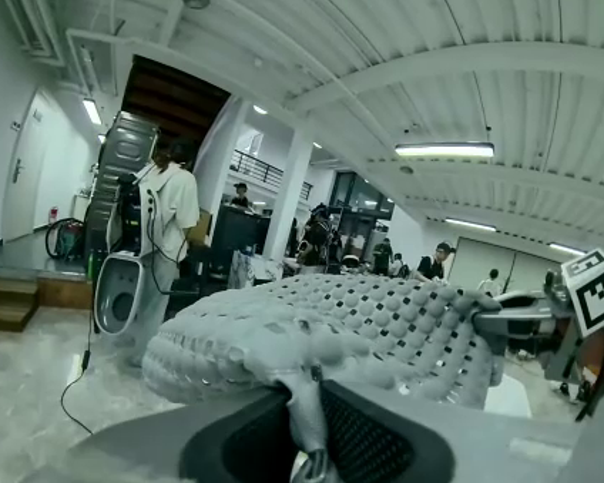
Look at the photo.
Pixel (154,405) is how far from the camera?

0.87 metres

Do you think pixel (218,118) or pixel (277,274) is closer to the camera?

pixel (277,274)

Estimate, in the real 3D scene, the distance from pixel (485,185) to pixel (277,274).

3.51 metres

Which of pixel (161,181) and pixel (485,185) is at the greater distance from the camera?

pixel (485,185)

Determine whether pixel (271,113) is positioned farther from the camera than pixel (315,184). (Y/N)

N

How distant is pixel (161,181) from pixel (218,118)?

2.36 metres

